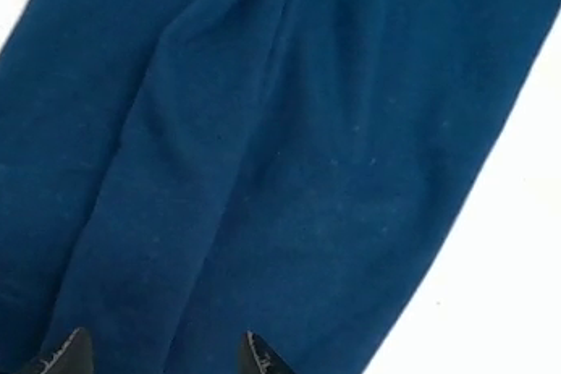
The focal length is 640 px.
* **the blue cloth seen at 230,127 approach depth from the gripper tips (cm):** 8.9
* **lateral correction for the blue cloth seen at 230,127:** right
